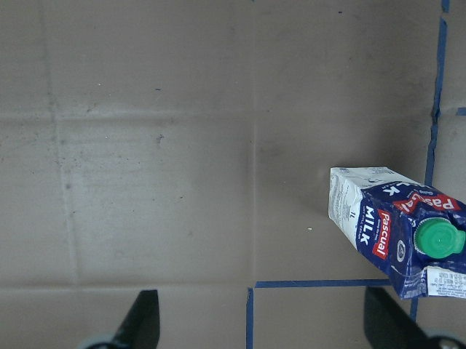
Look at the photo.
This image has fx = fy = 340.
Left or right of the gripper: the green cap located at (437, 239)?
right
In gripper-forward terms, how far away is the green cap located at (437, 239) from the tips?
0.104 m
